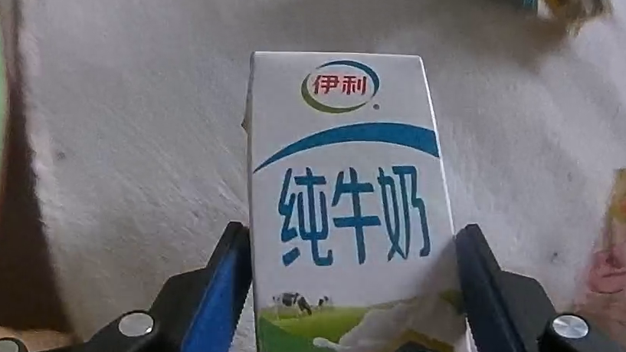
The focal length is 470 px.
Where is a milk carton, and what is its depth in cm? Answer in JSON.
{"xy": [359, 320], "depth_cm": 9.7}
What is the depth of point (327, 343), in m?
0.09
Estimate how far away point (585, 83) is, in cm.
23.5
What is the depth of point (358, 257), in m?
0.10
